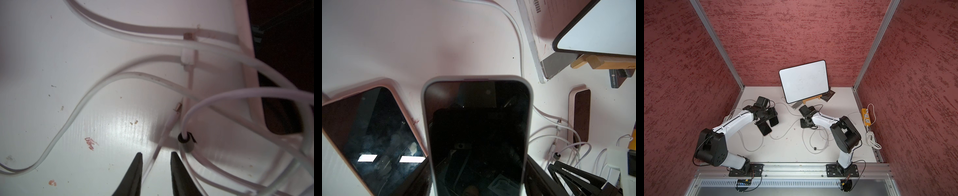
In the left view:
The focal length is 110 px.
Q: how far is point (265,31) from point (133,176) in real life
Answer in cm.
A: Roughly 12.9cm
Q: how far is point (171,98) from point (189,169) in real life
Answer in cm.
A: Roughly 7.1cm
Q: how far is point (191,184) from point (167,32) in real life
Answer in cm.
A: Roughly 10.3cm
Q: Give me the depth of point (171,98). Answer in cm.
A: Roughly 10.3cm
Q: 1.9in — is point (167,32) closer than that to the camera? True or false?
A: False
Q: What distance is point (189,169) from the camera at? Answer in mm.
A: Roughly 111mm
